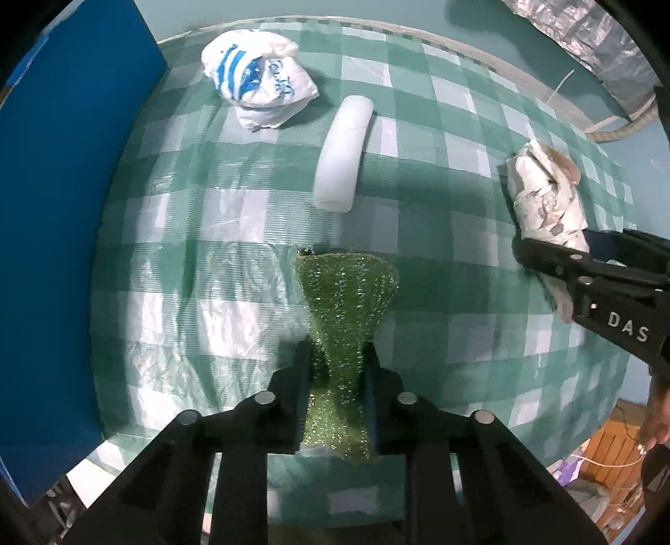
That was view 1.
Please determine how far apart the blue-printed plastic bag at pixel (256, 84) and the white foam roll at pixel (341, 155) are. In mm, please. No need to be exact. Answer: 55
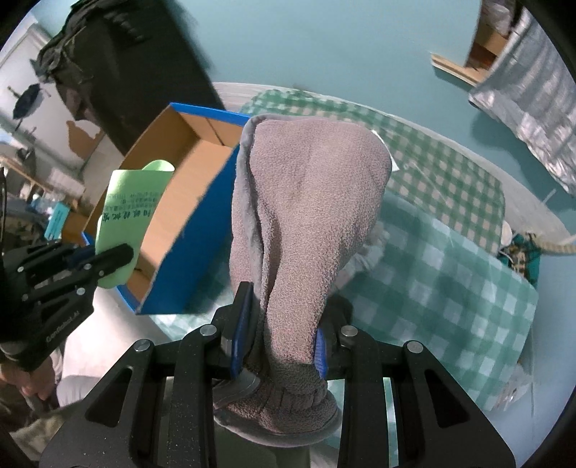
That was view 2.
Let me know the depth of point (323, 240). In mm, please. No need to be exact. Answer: 99
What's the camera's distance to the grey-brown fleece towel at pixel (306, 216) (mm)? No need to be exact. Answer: 109
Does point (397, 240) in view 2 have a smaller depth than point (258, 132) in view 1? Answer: no
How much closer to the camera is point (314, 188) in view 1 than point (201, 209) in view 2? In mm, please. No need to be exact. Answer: 140
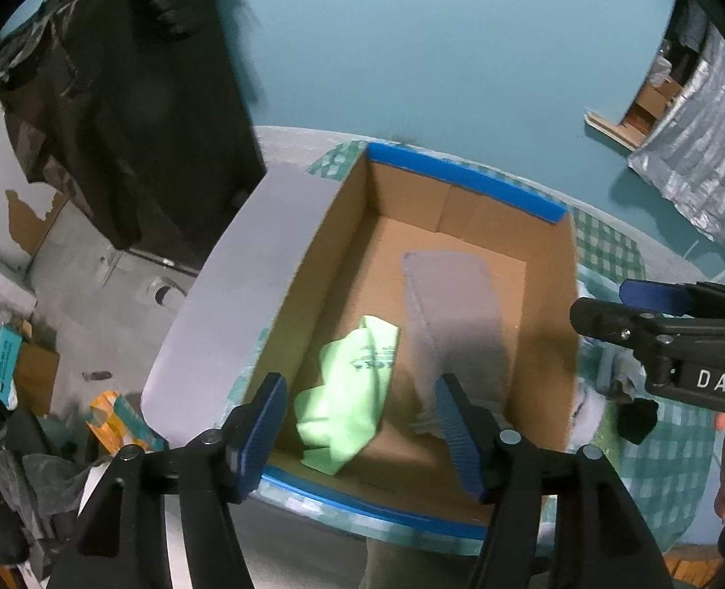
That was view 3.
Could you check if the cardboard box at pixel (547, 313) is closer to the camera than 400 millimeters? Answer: yes
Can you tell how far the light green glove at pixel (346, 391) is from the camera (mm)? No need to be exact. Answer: 263
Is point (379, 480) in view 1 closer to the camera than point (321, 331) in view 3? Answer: yes
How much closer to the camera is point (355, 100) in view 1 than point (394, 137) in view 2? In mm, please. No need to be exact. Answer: 560
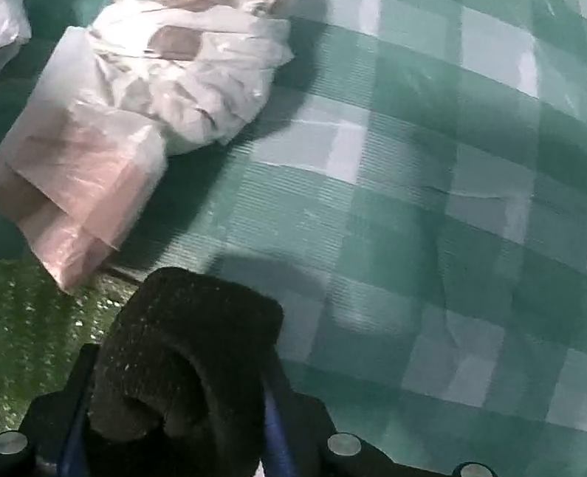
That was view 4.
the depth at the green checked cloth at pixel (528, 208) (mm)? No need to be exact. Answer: 156
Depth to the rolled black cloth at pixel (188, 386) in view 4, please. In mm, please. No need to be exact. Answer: 89
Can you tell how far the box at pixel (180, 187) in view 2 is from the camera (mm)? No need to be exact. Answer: 401
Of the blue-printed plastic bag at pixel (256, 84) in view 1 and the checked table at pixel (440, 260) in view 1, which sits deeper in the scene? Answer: checked table
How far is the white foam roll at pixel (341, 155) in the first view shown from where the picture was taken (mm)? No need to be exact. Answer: 115
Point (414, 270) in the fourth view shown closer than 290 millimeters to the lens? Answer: yes
